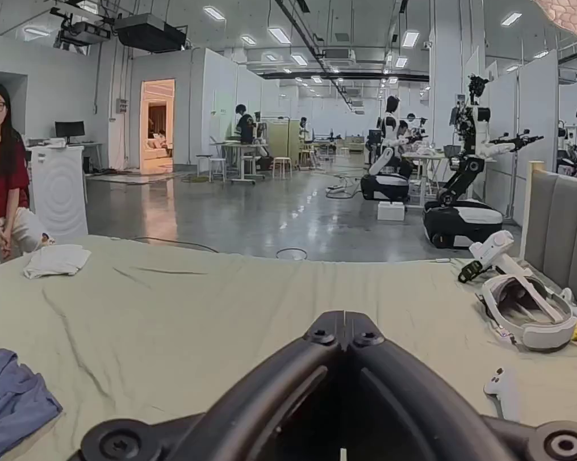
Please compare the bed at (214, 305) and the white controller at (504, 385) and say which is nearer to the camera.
The white controller.
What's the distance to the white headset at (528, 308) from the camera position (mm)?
685 mm.
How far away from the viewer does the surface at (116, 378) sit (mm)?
555 mm.
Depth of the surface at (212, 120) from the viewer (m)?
7.007 m.
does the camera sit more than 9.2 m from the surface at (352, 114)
No.
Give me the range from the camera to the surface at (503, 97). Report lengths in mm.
2941 mm.
